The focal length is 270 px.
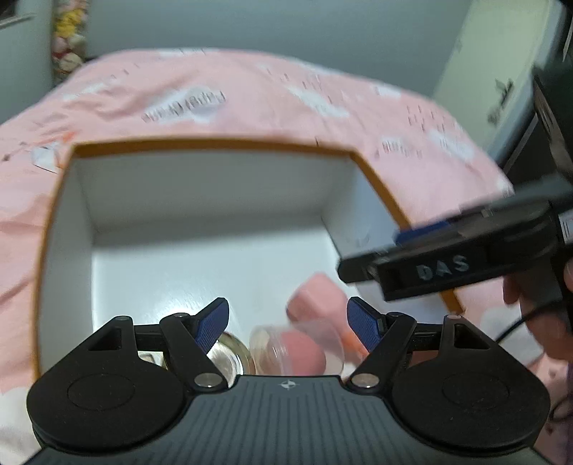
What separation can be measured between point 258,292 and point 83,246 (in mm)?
181

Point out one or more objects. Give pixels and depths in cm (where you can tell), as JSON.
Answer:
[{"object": "gold-rimmed round tin", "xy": [229, 354], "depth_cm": 19.5}, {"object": "pink bottle", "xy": [314, 304], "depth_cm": 23.5}, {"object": "white door", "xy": [494, 72]}, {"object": "box floor", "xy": [201, 265], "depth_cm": 26.5}]

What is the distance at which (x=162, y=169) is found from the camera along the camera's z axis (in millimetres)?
223

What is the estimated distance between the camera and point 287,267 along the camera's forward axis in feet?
0.98

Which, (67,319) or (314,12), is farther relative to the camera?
(314,12)

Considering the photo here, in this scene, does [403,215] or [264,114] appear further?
[264,114]

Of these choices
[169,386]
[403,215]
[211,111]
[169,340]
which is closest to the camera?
[169,386]

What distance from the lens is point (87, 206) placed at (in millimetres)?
209

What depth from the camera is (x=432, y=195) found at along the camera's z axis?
294 millimetres

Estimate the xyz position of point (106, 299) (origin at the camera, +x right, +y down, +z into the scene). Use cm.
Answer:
(-17.1, 5.7, 20.6)

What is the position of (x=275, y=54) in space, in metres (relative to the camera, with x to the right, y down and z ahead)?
(-0.093, -1.356, 1.624)

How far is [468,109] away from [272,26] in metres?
1.76

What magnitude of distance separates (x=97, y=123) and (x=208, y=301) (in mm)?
412

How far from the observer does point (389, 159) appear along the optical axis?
35.6 cm

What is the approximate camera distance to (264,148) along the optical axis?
0.821ft

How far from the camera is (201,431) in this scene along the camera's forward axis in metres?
0.04

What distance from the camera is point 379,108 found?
2.720 feet

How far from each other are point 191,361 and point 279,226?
26.8 cm
